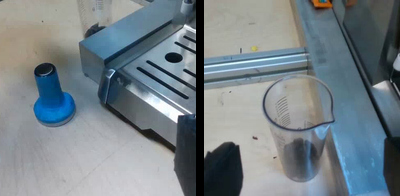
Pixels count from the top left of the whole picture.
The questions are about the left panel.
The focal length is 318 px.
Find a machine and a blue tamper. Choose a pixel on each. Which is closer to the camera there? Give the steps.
Machine: at (130, 34), depth ≈ 40.8 cm
Blue tamper: at (52, 97), depth ≈ 36.2 cm
Comparison: 36.2 < 40.8
Answer: blue tamper
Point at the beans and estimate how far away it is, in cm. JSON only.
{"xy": [95, 28], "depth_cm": 44.0}
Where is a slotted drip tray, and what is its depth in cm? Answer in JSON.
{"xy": [193, 71], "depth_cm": 33.6}
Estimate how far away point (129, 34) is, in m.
0.409
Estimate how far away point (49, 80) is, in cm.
34.5
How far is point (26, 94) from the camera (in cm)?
42.3
